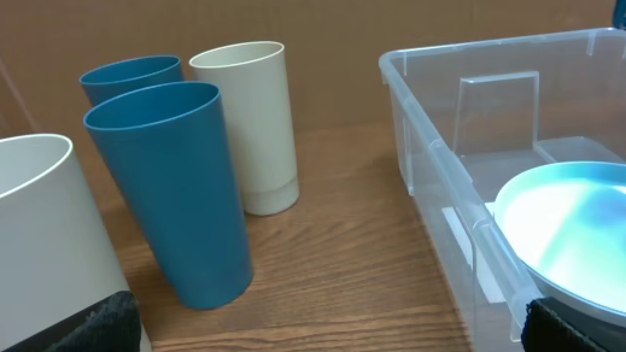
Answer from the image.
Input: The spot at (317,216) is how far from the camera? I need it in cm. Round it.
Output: It's about 42 centimetres away.
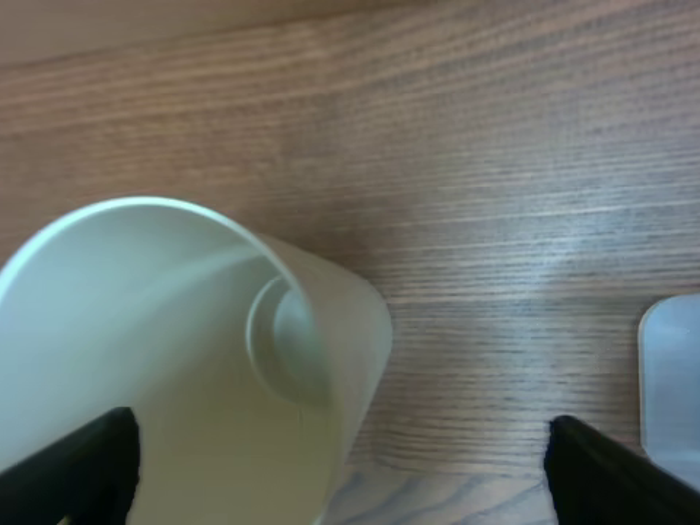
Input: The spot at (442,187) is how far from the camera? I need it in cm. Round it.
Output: It's about 25 centimetres away.
